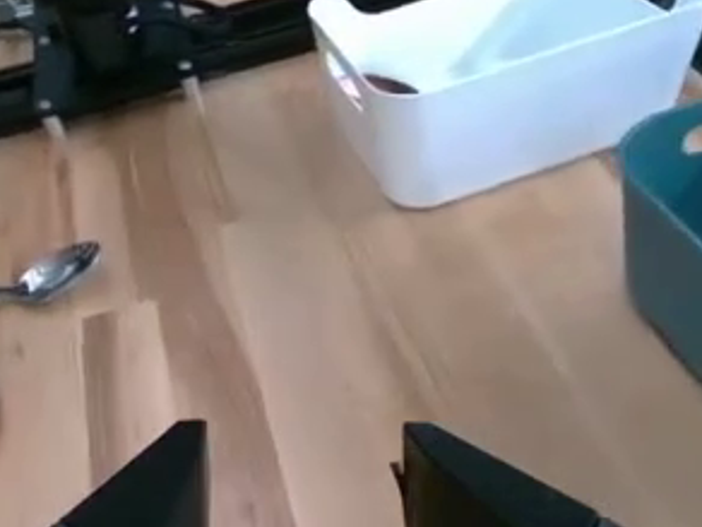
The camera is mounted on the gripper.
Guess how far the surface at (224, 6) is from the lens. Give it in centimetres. Approximately 64 centimetres.
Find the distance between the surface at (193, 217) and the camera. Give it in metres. Approximately 0.48 metres.
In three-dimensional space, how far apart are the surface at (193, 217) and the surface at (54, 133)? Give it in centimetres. Approximately 16 centimetres.
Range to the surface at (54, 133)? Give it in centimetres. Approximately 56 centimetres.
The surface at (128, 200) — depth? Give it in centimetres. Approximately 50 centimetres.
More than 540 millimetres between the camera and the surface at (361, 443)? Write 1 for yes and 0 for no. 0
